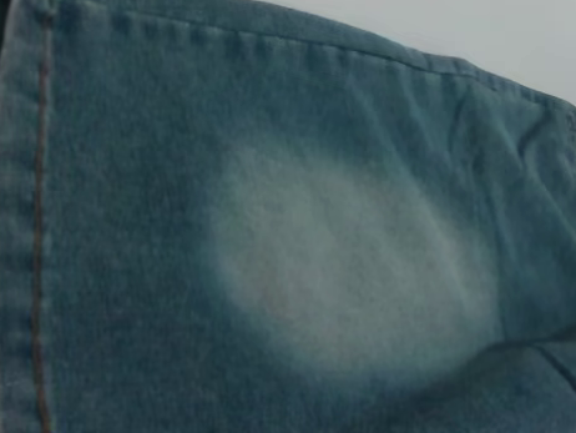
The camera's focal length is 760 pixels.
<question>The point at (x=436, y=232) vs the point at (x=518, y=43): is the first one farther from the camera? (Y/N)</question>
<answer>N</answer>
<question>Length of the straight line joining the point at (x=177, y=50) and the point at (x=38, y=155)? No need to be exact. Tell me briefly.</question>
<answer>Approximately 8cm.</answer>
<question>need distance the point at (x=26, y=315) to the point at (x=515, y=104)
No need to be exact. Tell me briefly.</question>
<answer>Roughly 34cm.</answer>
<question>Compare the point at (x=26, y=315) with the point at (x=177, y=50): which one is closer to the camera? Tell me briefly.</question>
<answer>The point at (x=26, y=315) is in front.</answer>
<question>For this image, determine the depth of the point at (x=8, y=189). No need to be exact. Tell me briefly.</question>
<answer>Approximately 22cm.</answer>
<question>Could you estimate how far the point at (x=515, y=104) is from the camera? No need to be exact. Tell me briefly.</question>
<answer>Approximately 46cm.</answer>
